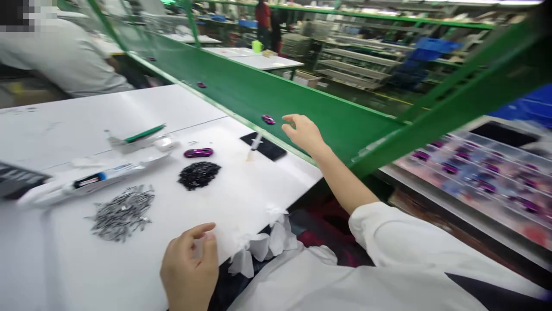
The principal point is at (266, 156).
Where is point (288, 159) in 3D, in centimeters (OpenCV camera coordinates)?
(6.2, 1.2, 39.2)

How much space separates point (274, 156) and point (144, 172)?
31.9cm

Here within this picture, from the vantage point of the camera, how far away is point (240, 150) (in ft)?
1.291

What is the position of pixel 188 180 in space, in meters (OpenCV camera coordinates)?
(-0.174, 0.070, 0.301)

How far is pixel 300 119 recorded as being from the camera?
0.293 m

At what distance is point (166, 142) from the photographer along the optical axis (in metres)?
0.385

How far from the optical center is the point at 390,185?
0.336 metres

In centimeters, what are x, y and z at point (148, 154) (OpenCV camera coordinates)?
(-31.0, -0.5, 35.7)

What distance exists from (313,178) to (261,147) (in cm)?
18.4

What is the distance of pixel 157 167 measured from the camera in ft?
1.078

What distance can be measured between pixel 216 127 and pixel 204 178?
274 mm

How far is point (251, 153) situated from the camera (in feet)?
1.231

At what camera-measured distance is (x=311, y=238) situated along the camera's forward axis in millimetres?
356

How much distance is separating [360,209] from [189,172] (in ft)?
1.204

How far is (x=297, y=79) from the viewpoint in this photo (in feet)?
4.720

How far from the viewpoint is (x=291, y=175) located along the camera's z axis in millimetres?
346
